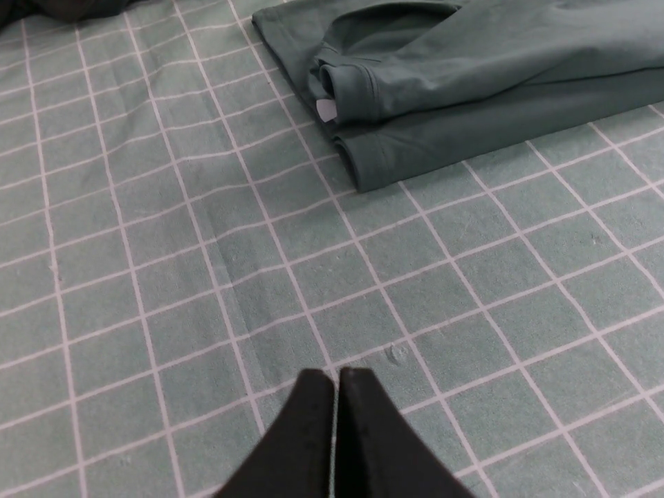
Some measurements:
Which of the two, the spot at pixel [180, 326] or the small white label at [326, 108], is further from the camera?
The small white label at [326, 108].
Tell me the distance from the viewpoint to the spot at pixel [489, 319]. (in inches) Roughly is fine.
Approx. 14 in.
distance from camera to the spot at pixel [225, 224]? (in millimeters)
Approx. 422 mm.
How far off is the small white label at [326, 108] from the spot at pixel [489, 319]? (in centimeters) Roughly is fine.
Approx. 19 cm.
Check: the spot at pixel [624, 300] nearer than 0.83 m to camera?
Yes.
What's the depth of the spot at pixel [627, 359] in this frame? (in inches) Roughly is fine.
Approx. 13 in.
